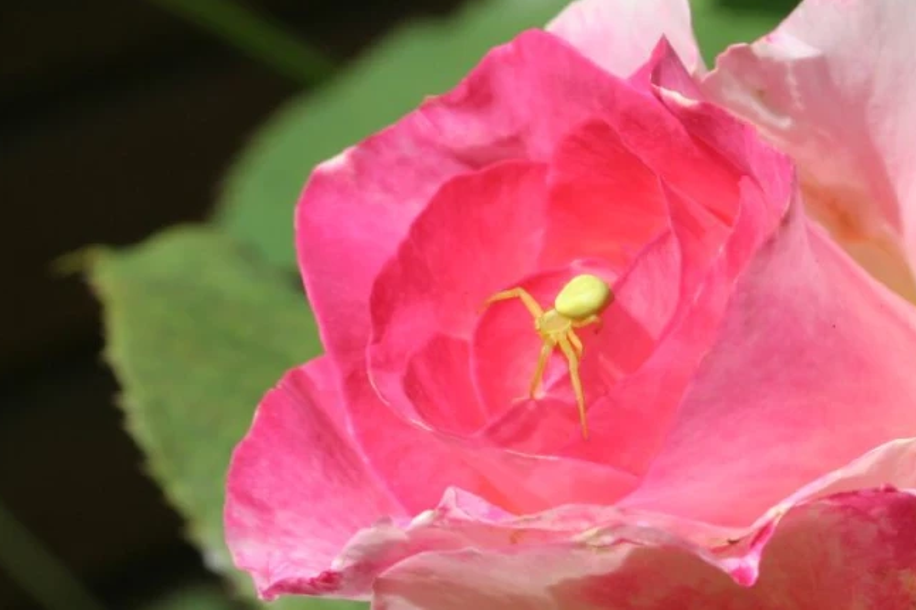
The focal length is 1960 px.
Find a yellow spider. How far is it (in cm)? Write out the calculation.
Location: (564, 326)
Opposite edges: (568, 282), (582, 435)
Size in pixels = √((582 − 568)² + (435 − 282)²) = 154 px
True size ≈ 1.3 cm
Distance from the camera = focal length × true size ÷ size in pixels = 1960 × 1.3 ÷ 154 = 16.5 cm
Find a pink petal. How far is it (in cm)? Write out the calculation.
Location: (298, 486)
Opposite edges: (286, 590), (315, 361)
Size in pixels = √((315 − 286)² + (590 − 361)²) = 231 px
True size ≈ 2.1 cm
Distance from the camera = focal length × true size ÷ size in pixels = 1960 × 2.1 ÷ 231 = 17.8 cm
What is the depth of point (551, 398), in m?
0.169
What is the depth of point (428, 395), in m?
0.173
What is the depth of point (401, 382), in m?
0.172
